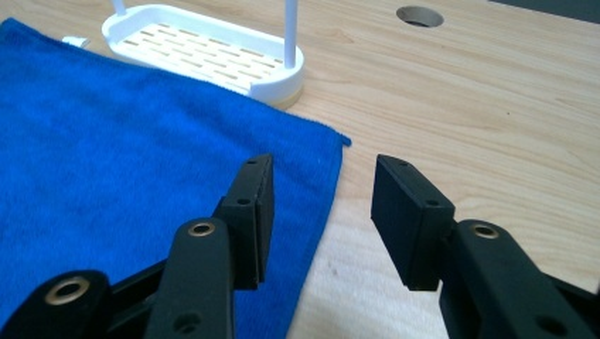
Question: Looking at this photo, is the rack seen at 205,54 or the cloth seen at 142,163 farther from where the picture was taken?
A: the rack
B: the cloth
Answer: A: the rack

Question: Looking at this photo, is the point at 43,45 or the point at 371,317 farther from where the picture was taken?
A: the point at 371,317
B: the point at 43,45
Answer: B: the point at 43,45

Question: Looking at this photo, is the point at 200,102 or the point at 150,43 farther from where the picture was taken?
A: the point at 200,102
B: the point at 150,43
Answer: B: the point at 150,43

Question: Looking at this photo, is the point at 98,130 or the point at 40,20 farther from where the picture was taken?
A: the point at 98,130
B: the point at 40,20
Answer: B: the point at 40,20

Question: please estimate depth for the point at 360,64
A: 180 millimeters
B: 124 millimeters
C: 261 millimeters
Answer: C: 261 millimeters

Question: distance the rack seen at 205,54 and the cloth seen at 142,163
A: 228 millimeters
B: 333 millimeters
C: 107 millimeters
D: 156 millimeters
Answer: C: 107 millimeters

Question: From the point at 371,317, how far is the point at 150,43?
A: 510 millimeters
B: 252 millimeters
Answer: B: 252 millimeters

